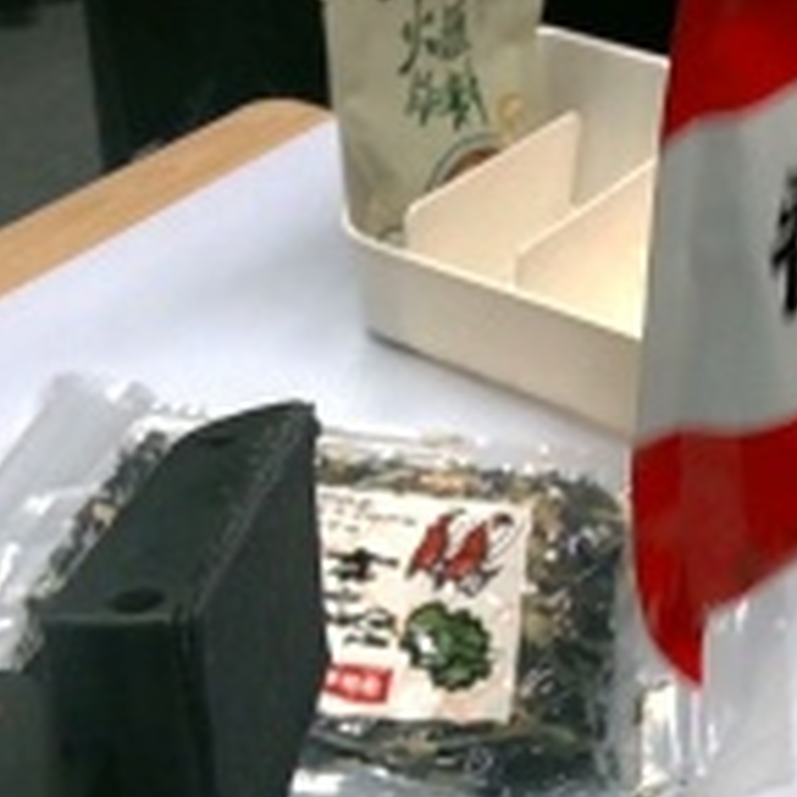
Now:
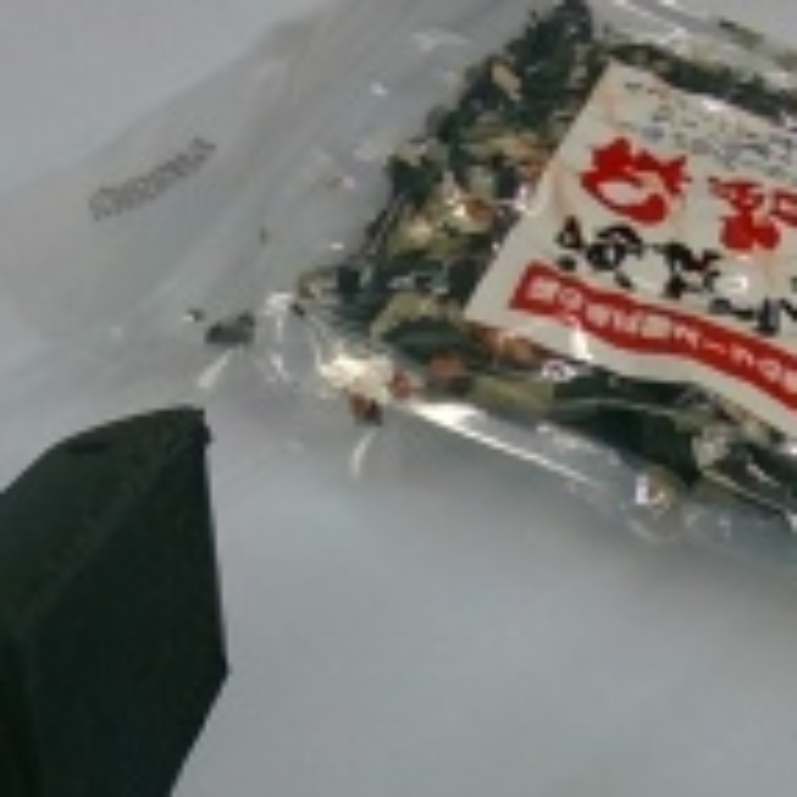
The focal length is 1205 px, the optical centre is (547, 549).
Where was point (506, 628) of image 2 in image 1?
out of view
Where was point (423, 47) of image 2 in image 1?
[43, 506]
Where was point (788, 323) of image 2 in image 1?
hidden
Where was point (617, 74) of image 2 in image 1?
hidden
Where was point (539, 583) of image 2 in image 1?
out of view
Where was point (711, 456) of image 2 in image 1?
hidden
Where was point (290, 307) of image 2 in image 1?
out of view
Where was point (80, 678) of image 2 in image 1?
on the gripper
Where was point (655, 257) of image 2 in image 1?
hidden
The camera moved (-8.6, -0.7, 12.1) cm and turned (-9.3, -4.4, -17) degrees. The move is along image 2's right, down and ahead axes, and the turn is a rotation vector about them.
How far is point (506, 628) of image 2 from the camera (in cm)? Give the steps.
Same point in image 1: out of view, so can't triangulate
Depth ~ 19.9 cm
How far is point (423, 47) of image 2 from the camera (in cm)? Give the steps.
Same point in image 1: (43, 506)
Lens distortion: small
Corrected for the turn = (43, 506) rotated by (9.3, 4.4, 17) degrees = (198, 180)
Shift in x = 198 - 423 = -225 px
Pixels from centre = 198 - 547 = -349 px
Depth = (focal length * move right - pixels from centre * move ahead) / shift = (1205 * (-8.6) - (-349) * 12.1) / (-225) = (-10363 - (-4222.9)) / (-225) = -6140.1 / (-225) = 27.3 cm
